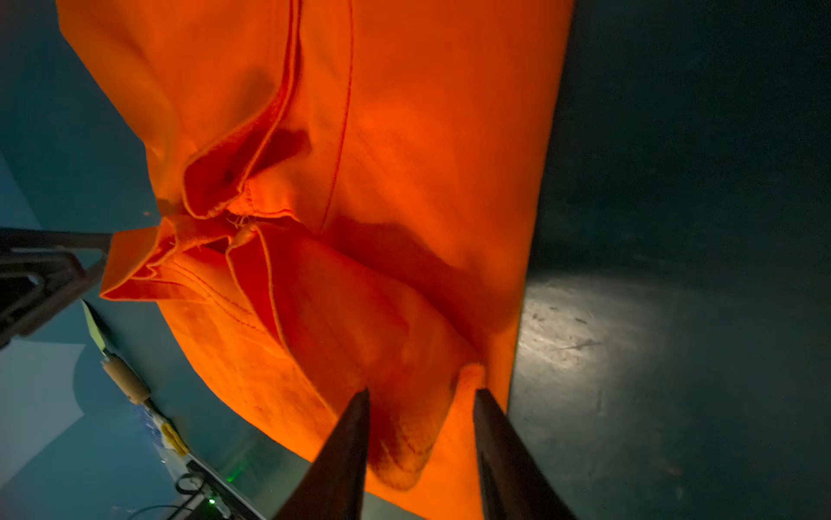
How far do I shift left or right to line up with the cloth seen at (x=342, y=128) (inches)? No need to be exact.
left: 1 inch

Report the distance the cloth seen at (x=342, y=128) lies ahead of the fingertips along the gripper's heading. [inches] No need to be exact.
2 inches

